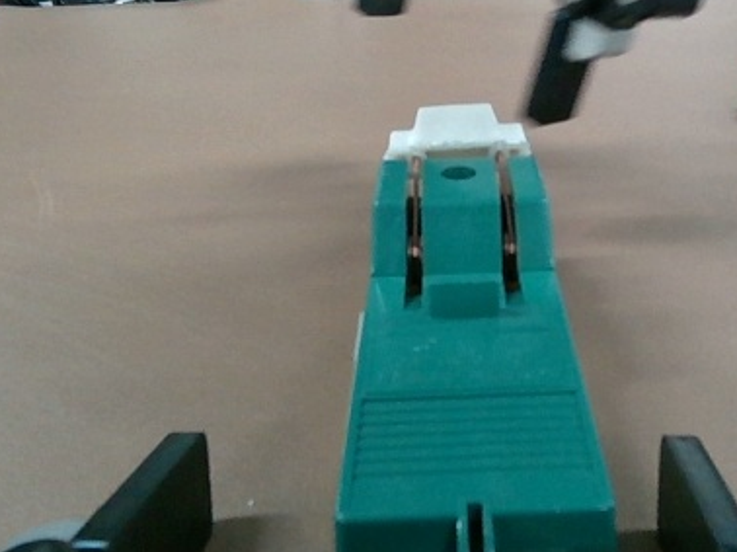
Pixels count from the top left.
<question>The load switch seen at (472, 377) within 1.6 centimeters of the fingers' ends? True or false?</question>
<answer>False.</answer>
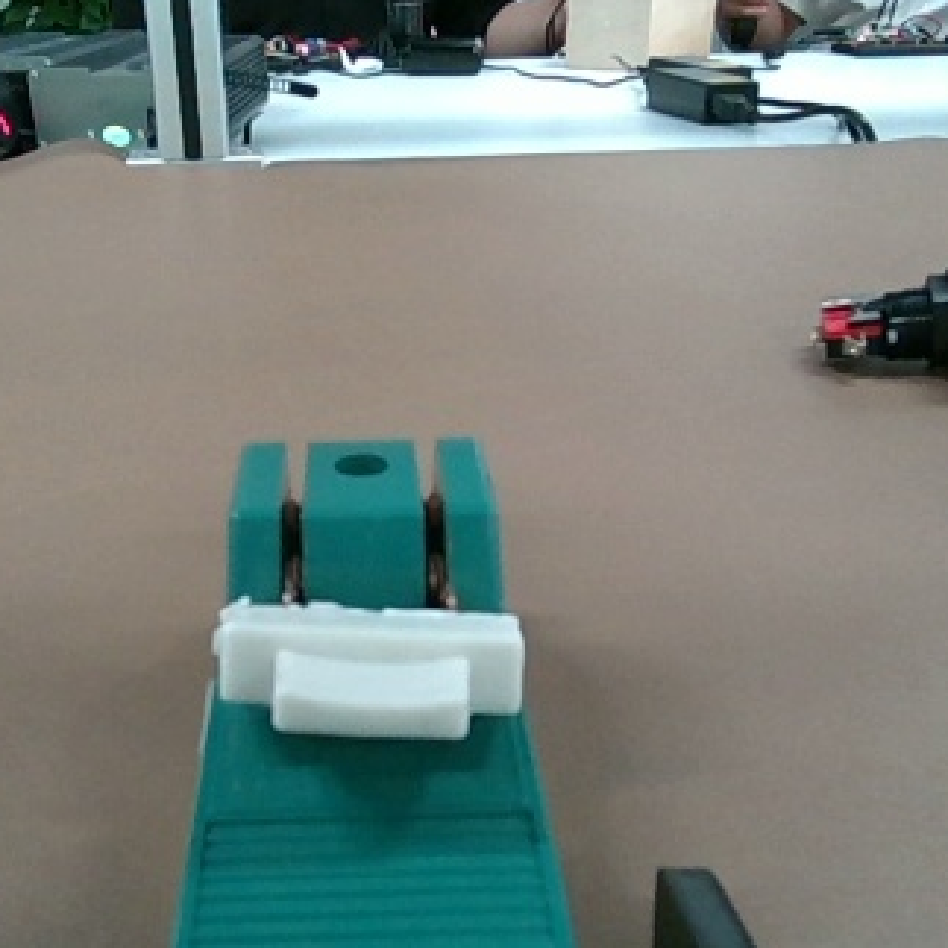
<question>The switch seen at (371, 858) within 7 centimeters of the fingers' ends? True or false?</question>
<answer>True.</answer>
